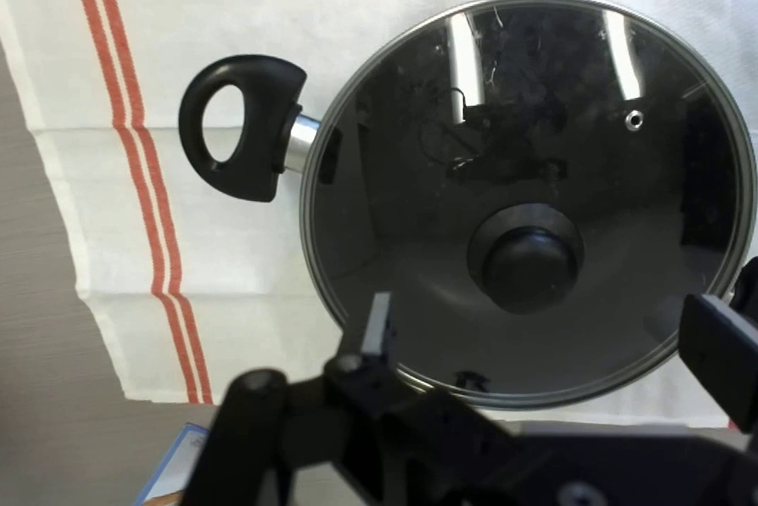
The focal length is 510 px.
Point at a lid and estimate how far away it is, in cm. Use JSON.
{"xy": [411, 210], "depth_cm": 27.7}
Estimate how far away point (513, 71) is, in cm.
24.4
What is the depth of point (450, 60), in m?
0.246
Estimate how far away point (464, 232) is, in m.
0.276
